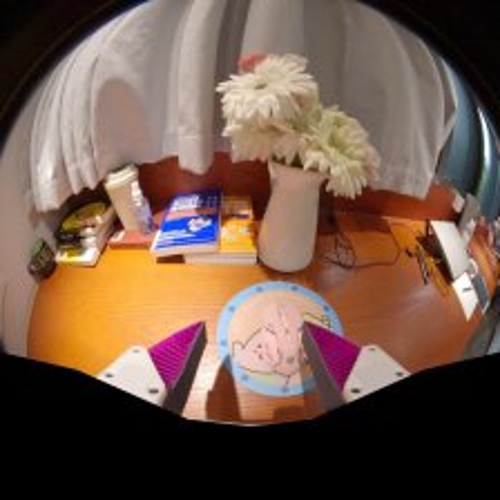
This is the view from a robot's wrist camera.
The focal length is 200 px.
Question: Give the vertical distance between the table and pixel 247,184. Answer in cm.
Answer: 7.4

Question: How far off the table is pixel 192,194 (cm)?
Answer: 5.4

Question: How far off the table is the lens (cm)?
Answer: 31.4

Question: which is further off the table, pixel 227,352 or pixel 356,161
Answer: pixel 356,161

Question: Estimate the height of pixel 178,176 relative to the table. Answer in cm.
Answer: 10.6

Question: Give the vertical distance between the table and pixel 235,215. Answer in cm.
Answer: 4.1

